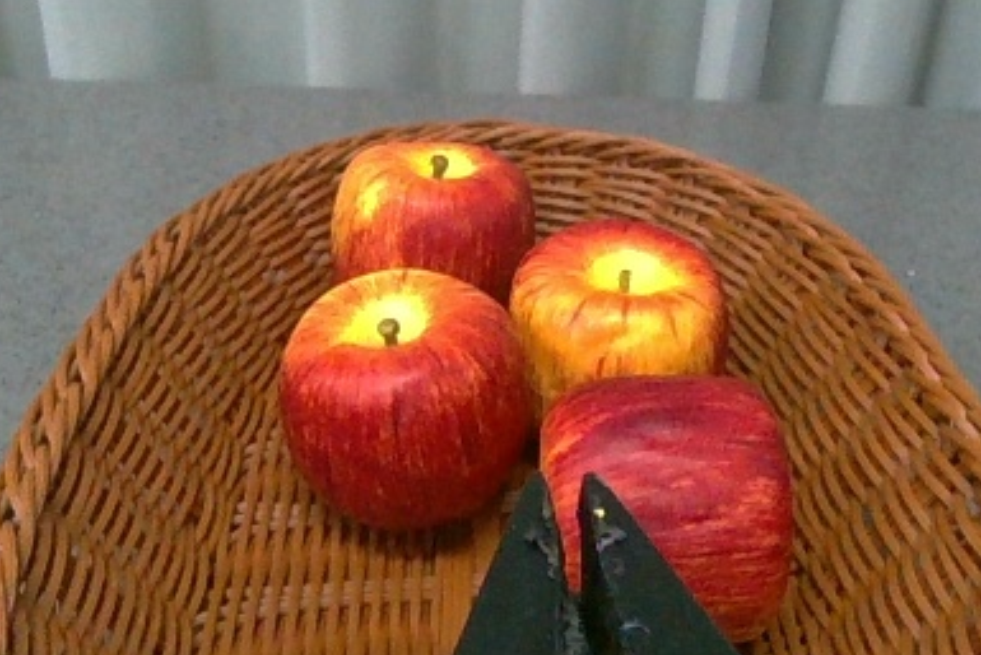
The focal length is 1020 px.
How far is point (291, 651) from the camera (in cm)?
26.1
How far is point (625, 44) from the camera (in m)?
0.650
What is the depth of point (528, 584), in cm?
8.0
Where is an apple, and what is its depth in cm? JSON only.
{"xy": [403, 363], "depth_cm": 26.1}
